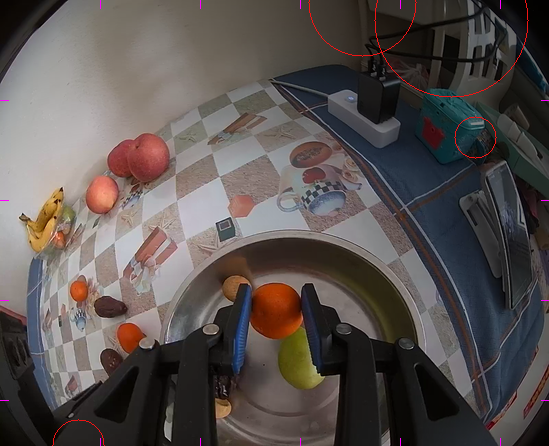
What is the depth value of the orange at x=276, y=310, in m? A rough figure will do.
0.12 metres
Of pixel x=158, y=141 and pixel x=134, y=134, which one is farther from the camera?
Pixel x=134, y=134
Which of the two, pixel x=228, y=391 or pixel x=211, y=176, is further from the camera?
Pixel x=211, y=176
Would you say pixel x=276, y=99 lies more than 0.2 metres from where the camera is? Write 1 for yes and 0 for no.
1
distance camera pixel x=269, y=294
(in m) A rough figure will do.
0.12 metres
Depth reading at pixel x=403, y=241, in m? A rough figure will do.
0.18 metres
